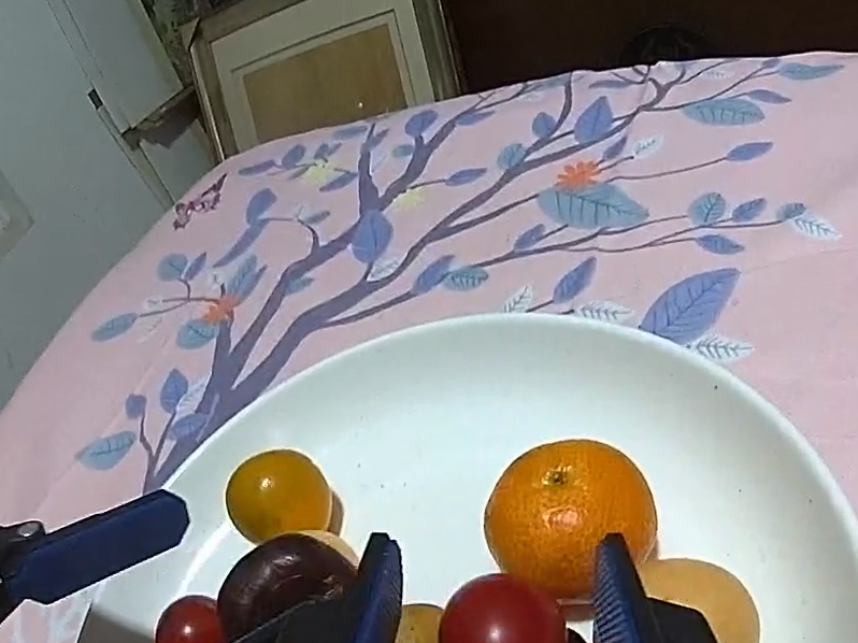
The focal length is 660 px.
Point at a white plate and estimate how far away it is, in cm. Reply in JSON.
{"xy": [415, 422], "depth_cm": 24.8}
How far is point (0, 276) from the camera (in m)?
1.031
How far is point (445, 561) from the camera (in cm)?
21.4
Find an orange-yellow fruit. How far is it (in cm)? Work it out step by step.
Position in the image: (563, 495)
Edge pixels: (495, 560), (640, 472)
Size in pixels = sqrt((640 - 495)^2 + (560 - 472)^2) = 170 px
True size: about 4.6 cm
Distance from the camera = focal length * true size / size in pixels = 660 * 4.6 / 170 = 17.9 cm
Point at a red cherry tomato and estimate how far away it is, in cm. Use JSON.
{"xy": [504, 630], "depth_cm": 13.6}
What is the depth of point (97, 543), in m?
0.156
